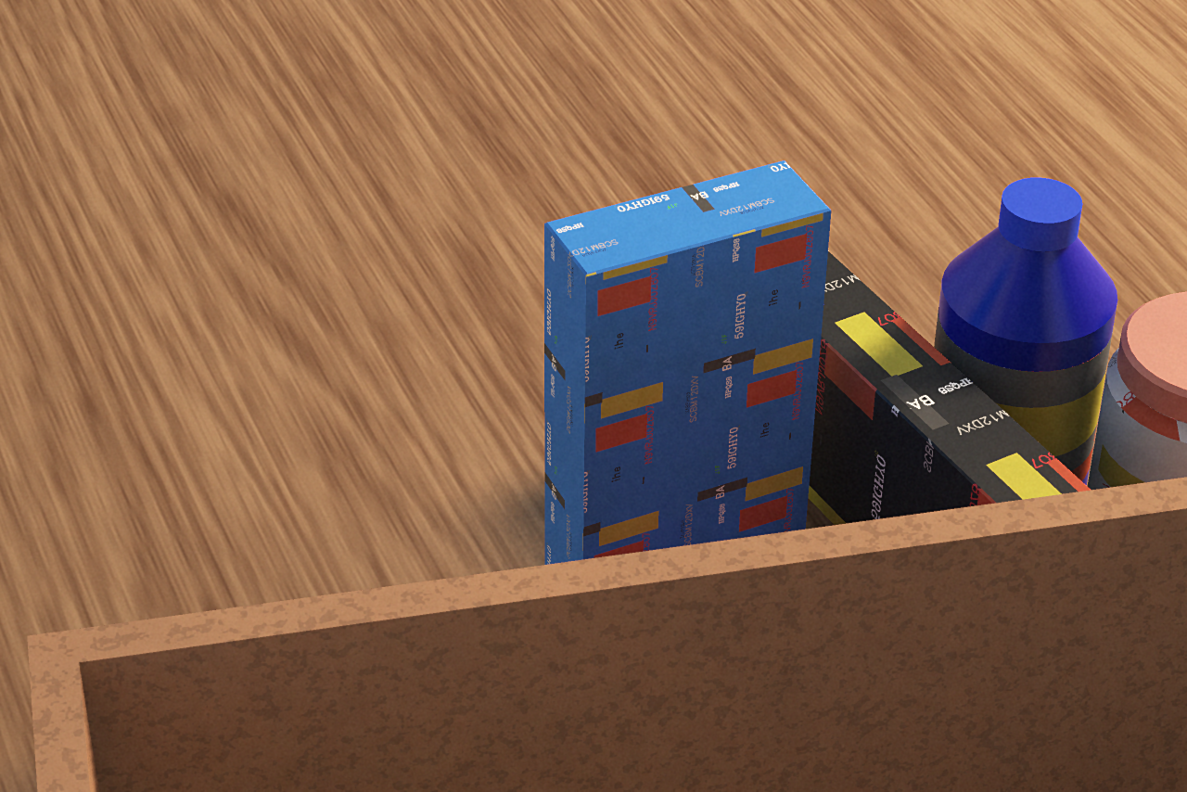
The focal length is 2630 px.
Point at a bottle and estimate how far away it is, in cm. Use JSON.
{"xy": [1034, 319], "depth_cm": 98.5}
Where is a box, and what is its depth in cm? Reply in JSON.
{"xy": [682, 365], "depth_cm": 93.5}
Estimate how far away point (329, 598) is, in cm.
76.4
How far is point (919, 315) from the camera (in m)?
1.156
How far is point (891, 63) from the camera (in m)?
1.319
